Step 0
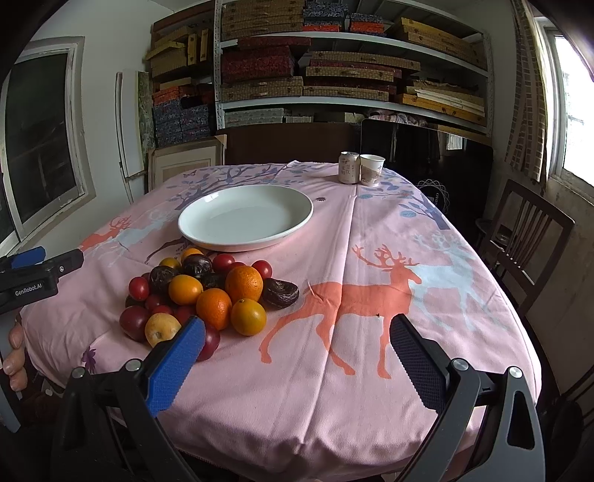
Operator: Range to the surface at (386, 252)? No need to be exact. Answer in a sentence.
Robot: The depth of the surface at (386, 252) is 14 inches.
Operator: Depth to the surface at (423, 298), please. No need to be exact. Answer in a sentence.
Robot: Along the camera's viewing axis, the surface at (423, 298) is 10 inches out.
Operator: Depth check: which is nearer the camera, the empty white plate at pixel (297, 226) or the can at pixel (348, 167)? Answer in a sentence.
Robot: Comparing the empty white plate at pixel (297, 226) with the can at pixel (348, 167), the nearer to the camera is the empty white plate.
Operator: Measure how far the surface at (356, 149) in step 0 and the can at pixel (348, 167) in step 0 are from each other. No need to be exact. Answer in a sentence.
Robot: A straight line from the surface at (356, 149) in step 0 to the can at pixel (348, 167) in step 0 would be 31 inches long.
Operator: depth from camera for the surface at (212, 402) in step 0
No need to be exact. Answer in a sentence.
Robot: The surface at (212, 402) in step 0 lies at roughly 6 inches from the camera.
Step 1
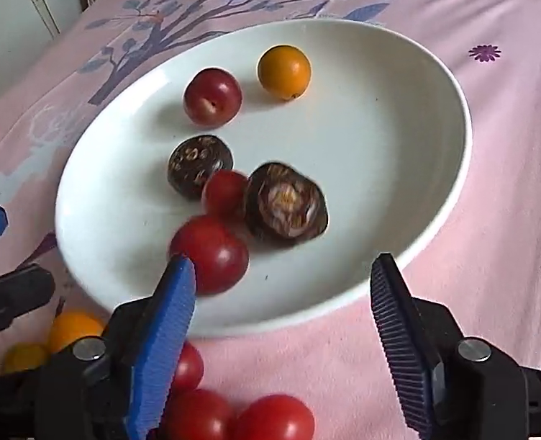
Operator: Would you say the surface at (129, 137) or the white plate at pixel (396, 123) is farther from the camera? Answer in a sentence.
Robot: Seen from the camera, of the surface at (129, 137) and the white plate at pixel (396, 123) the further one is the surface at (129, 137).
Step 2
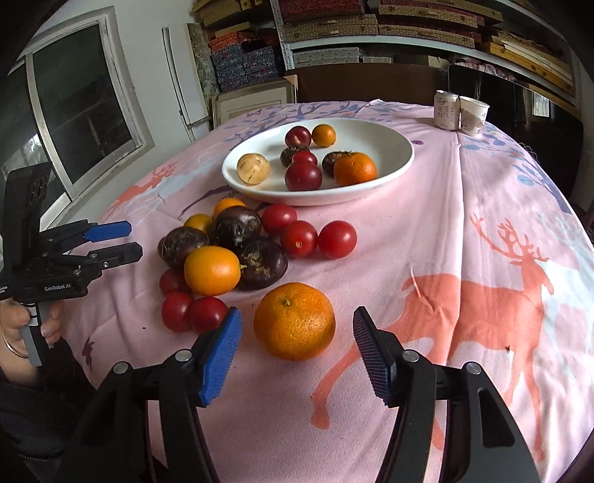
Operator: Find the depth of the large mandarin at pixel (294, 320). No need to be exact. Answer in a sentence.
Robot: The distance between the lens and the large mandarin at pixel (294, 320) is 4 inches.
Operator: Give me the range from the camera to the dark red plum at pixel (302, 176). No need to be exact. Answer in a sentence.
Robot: Looking through the camera, the dark red plum at pixel (302, 176) is about 9 inches away.
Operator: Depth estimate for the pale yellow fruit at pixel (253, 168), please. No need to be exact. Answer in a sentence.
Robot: The pale yellow fruit at pixel (253, 168) appears at a camera distance of 10 inches.
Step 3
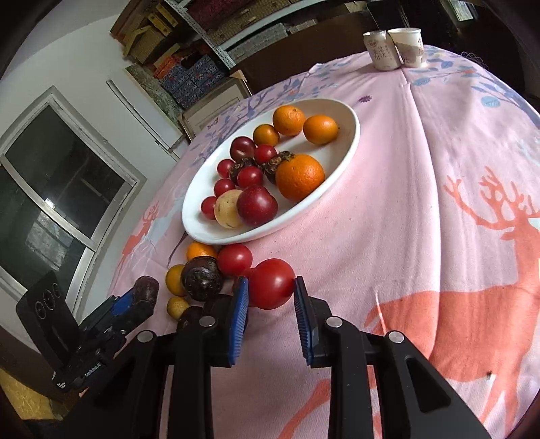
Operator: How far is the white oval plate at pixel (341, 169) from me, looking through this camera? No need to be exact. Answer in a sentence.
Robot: The distance from the camera to the white oval plate at pixel (341, 169) is 6 inches.
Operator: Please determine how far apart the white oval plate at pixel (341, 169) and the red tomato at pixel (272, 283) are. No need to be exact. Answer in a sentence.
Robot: A straight line from the white oval plate at pixel (341, 169) to the red tomato at pixel (272, 283) would be 4 inches long.
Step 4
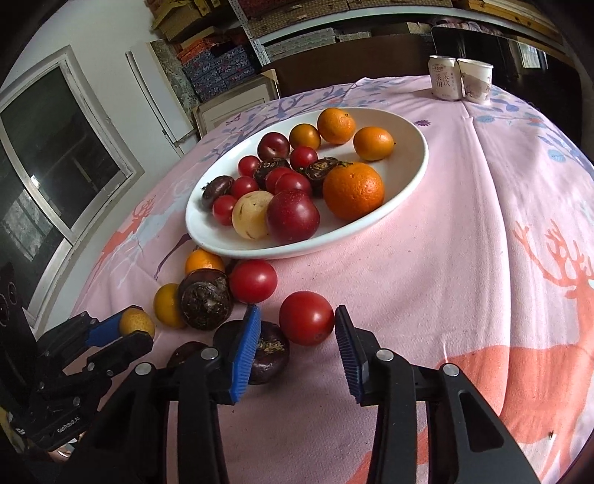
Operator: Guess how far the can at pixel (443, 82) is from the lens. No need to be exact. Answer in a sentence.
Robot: Relative to the camera, the can at pixel (443, 82) sits at a depth of 11 inches.
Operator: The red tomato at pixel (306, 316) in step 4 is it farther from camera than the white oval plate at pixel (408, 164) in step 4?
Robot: No.
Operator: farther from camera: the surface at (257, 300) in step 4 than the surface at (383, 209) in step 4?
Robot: Yes.
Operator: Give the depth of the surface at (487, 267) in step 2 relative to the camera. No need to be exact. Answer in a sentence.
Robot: The surface at (487, 267) in step 2 appears at a camera distance of 6 inches.
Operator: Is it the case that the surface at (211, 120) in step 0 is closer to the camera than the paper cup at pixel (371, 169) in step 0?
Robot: No.
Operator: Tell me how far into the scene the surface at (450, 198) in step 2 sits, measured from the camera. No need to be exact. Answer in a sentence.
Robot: The surface at (450, 198) in step 2 is at a depth of 8 inches.
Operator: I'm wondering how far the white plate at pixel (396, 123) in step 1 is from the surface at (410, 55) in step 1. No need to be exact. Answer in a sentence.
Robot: The white plate at pixel (396, 123) in step 1 lies at a distance from the surface at (410, 55) in step 1 of about 2 inches.
